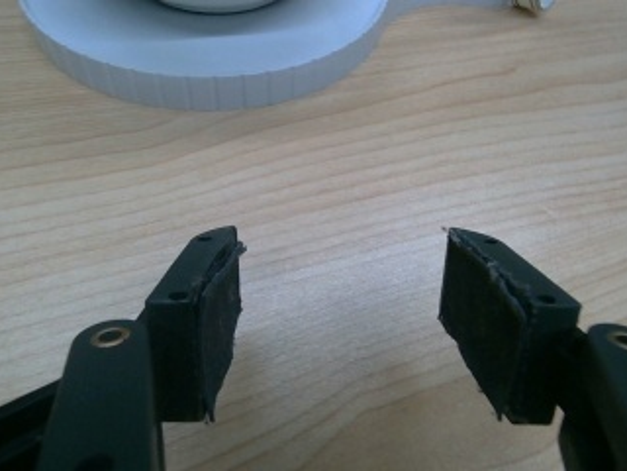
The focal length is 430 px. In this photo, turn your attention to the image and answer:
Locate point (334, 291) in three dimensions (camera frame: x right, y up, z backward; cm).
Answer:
(0.6, -1.7, -12.7)

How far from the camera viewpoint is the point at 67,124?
0.153 metres

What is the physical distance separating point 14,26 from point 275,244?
0.160 meters

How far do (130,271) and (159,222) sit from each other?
19 mm

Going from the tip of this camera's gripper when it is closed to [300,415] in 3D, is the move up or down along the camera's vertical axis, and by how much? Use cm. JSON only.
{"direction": "down", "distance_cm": 3.9}

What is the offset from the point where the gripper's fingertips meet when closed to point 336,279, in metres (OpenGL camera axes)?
(0.000, -0.007, -0.017)

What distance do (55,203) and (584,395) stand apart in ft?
0.482

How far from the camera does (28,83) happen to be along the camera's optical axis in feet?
0.534

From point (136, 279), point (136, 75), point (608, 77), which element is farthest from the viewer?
point (608, 77)

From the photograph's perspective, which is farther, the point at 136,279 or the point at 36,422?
the point at 136,279

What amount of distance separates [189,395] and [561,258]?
0.417 ft

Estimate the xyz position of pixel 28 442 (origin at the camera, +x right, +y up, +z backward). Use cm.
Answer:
(-4.1, -3.0, -5.9)

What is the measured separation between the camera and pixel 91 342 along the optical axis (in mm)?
64

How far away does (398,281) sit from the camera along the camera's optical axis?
0.131 m

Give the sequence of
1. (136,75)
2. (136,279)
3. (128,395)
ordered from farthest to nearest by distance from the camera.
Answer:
(136,75) → (136,279) → (128,395)

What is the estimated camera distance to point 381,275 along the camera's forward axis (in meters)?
0.132

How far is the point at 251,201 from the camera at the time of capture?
5.61 inches

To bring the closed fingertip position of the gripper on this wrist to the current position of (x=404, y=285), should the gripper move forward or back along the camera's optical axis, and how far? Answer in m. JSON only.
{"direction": "forward", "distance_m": 0.018}

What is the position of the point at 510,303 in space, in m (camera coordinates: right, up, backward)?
(0.034, -0.012, -0.074)

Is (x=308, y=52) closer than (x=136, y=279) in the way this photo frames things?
No

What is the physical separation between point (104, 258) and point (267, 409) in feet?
0.216

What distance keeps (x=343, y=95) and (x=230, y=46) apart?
1.96 inches

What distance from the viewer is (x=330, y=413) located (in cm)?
10.8

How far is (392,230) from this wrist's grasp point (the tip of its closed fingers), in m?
0.035

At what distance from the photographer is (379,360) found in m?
0.117

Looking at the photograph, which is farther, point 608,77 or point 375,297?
point 608,77

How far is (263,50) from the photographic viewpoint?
6.57 inches
